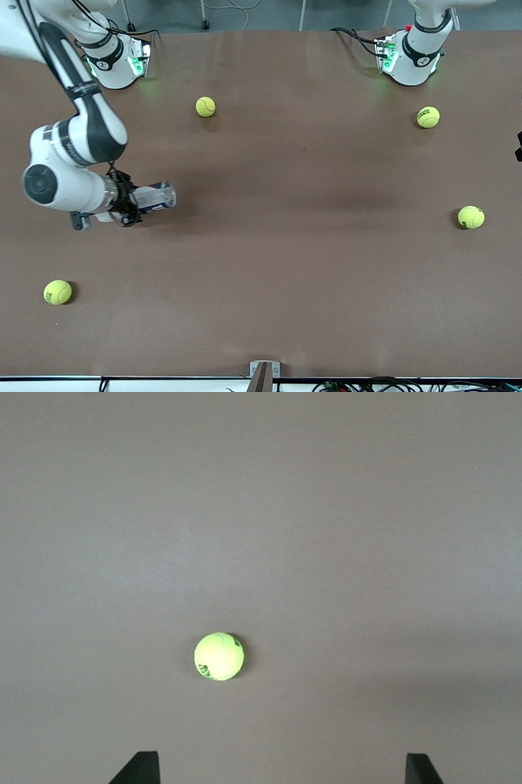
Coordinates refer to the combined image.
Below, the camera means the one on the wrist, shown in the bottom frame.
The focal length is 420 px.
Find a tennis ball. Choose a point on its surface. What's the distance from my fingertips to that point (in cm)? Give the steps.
Where the fingertips would meet: at (282, 777), depth ~ 16.4 cm
Tennis ball: at (219, 655), depth ~ 56.6 cm
Ahead = object depth - fingertip depth = 56.6 - 16.4 = 40.2 cm
Right of the fingertips ~ -11.0 cm
Down from the fingertips ~ -1.2 cm
Total distance = sqrt(ahead**2 + right**2 + down**2) = sqrt(40.2**2 + (-11.0)**2 + (-1.2)**2) = 41.7 cm
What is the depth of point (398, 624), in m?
0.623
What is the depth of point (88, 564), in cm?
61.6
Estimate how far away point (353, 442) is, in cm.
60.5
